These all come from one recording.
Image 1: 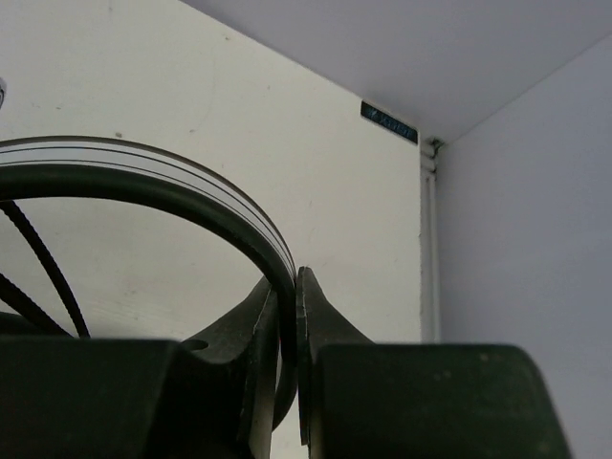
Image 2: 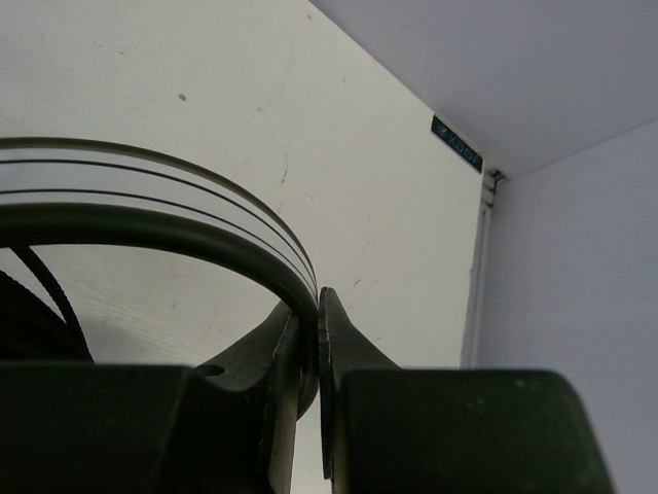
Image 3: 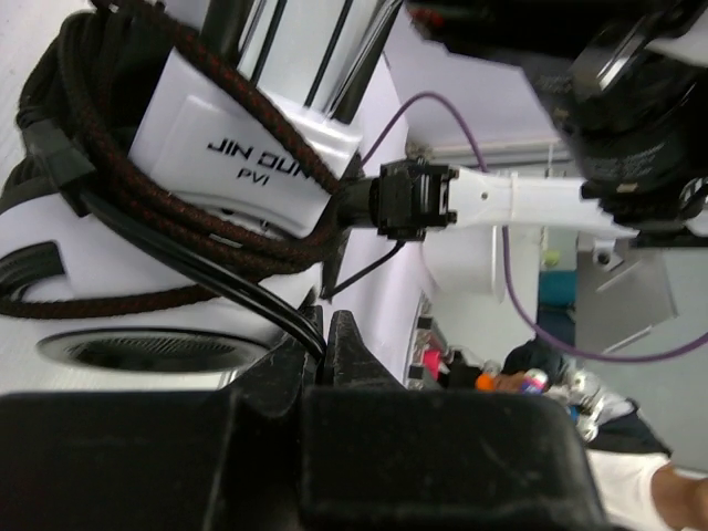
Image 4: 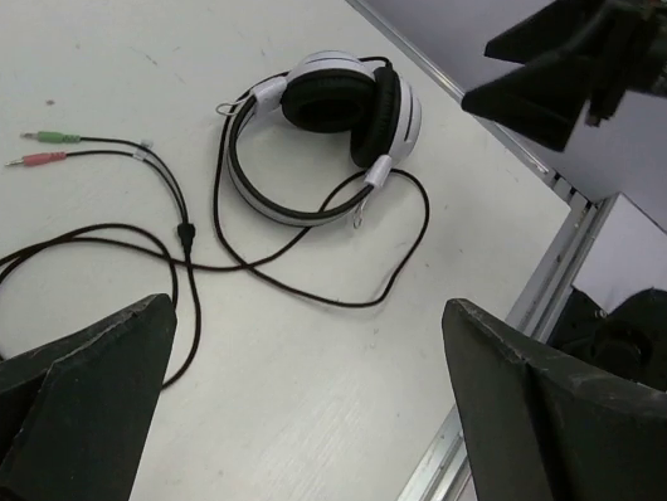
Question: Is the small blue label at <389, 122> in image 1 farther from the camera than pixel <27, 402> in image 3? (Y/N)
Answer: Y.

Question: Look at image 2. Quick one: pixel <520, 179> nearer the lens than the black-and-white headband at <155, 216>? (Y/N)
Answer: N.

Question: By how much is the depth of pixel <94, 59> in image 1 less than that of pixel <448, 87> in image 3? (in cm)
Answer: 32 centimetres.

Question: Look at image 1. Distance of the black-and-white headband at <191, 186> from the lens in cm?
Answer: Approx. 11 centimetres.

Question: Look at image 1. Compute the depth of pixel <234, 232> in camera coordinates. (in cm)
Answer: Approx. 11 centimetres.

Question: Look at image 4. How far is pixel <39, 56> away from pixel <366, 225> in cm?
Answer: Approx. 36 centimetres.

